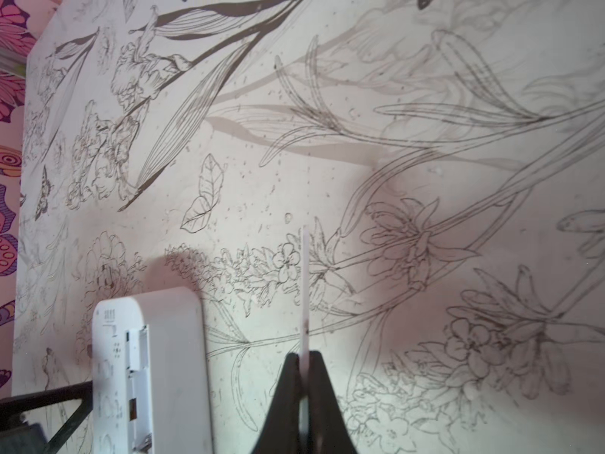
Distance, the alarm at [165, 354] to point [163, 248] (centimeters)? Answer in a sentence. They're about 9.5 centimeters apart.
I need to know which is nearer the camera, the alarm at [165, 354] or point [163, 248]. Answer in a sentence. The nearer one is the alarm at [165, 354].
Order point [210, 89] and point [276, 74] by distance to the camera: which is closest? Tell me briefly. Looks like point [276, 74].
need distance point [405, 240] to point [210, 89]
Use centimeters. Tell me briefly. Best guess: 19.0 centimeters.
What depth does the camera see point [507, 56] at (centimeters)? Answer in a sentence. Point [507, 56] sits about 10.9 centimeters away.
